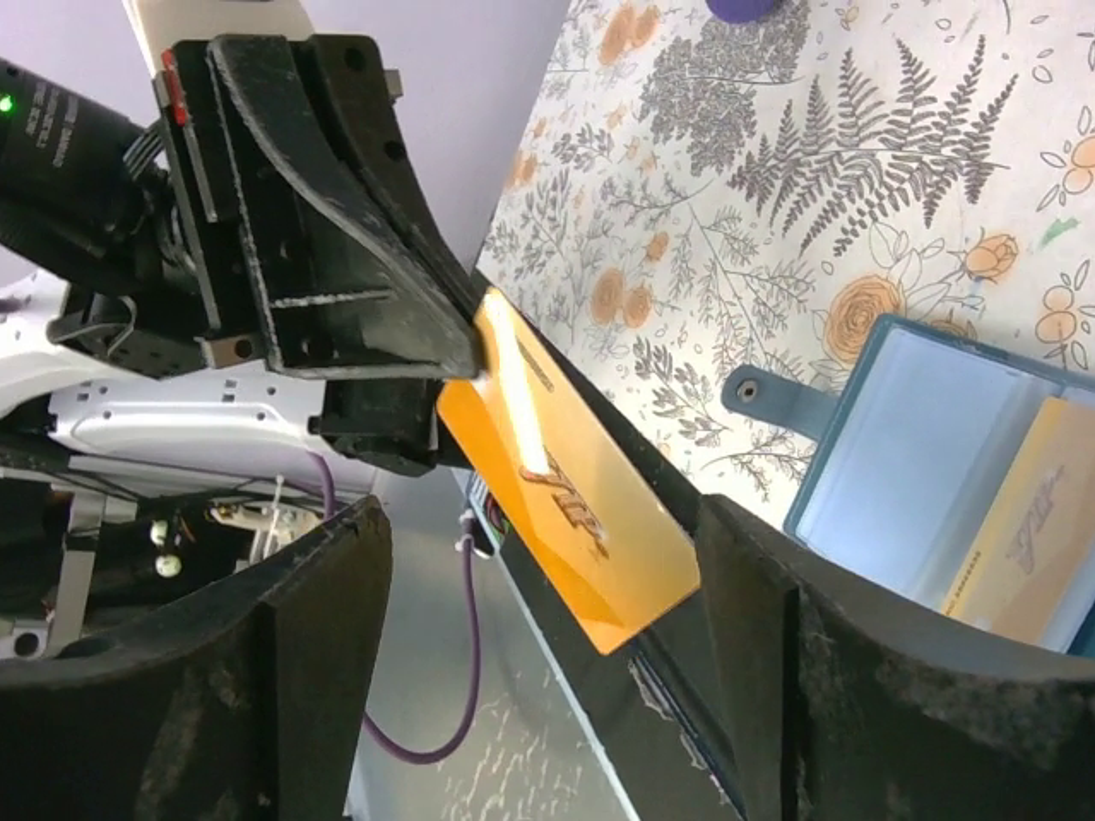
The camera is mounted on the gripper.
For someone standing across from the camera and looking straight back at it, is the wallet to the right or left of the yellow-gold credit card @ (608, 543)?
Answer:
Left.
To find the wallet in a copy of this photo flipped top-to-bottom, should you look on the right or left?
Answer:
Right.
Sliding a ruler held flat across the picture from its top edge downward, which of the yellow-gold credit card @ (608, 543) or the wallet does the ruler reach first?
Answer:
The wallet.
